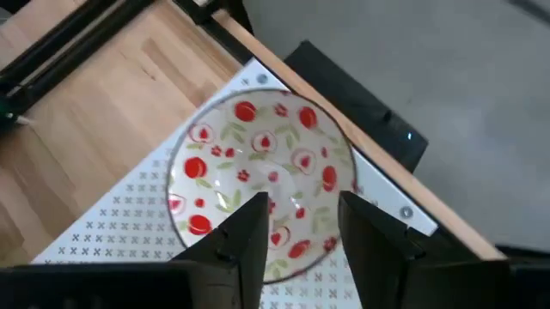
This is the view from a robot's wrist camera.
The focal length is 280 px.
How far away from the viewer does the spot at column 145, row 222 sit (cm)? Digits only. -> 24.9
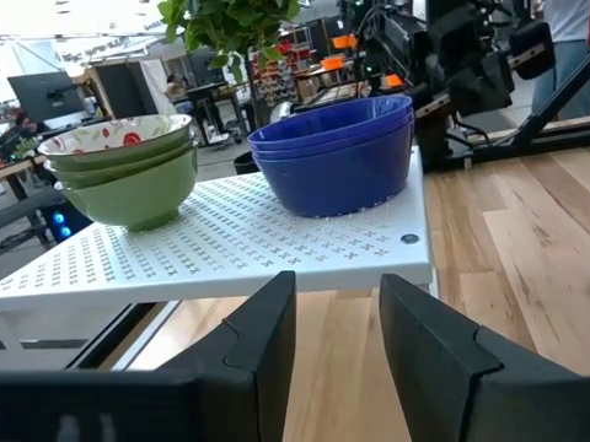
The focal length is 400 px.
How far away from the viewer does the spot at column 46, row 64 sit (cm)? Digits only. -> 377.2
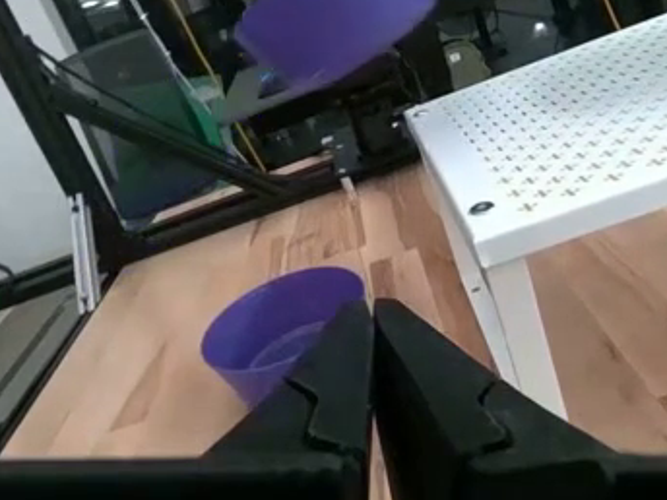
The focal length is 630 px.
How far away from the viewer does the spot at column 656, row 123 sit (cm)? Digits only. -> 26.4
